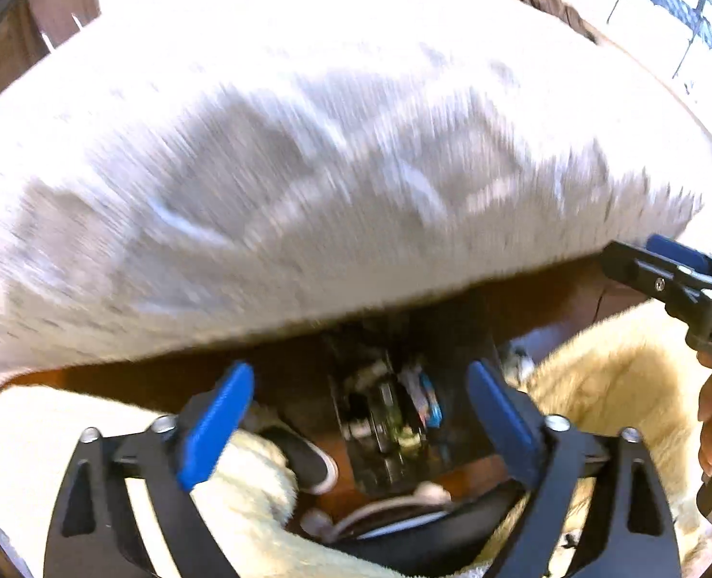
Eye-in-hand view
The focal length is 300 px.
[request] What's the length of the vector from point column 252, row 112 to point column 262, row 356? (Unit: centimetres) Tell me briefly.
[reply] Approximately 45 cm.
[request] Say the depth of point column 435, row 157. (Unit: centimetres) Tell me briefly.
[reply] About 12 cm from the camera.
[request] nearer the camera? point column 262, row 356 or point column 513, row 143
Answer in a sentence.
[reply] Point column 513, row 143 is in front.
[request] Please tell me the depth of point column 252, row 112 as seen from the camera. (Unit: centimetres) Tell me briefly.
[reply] Approximately 9 cm.
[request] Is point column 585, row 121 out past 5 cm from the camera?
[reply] yep
